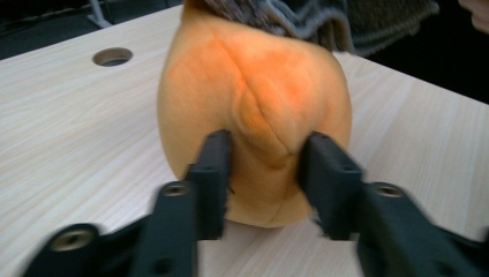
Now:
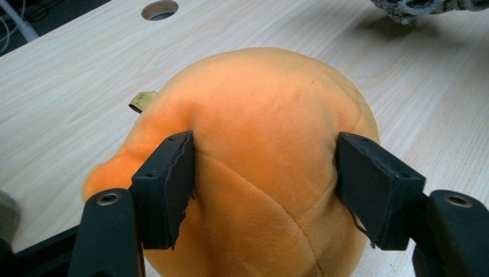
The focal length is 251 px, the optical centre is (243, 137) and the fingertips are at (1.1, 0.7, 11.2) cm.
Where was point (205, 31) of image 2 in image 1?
[157, 82]
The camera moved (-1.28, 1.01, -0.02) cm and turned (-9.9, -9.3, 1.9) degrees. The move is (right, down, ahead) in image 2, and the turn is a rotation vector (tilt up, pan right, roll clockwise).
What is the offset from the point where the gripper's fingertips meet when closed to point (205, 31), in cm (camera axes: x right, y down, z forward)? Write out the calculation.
Same point in image 1: (157, 82)
Lens distortion: small, but the point shifts too little to triangulate reliably
Estimated depth ≈ 29.1 cm
Right of the camera = (x − centre x) × depth ÷ focal length = (205 − 243) × 29.1 ÷ 251 = -4.4 cm
Down from the camera = (y − centre y) × depth ÷ focal length = (31 − 137) × 29.1 ÷ 251 = -12.3 cm
From the fingertips = (right, down, depth) − fingertips = (-4.4, -12.3, 29.1) − (1.1, 0.7, 11.2) = (-5.5, -13.0, 17.9) cm
Would closing now pinch that exact spot? no
